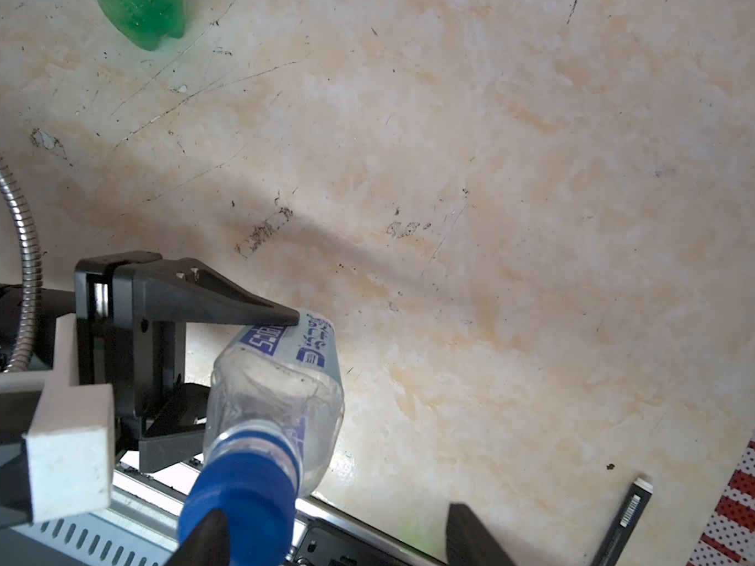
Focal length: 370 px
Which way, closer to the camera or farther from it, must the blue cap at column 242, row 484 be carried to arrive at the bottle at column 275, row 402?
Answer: farther
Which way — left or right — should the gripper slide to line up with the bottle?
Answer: left
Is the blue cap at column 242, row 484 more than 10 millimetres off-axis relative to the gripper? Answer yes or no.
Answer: yes
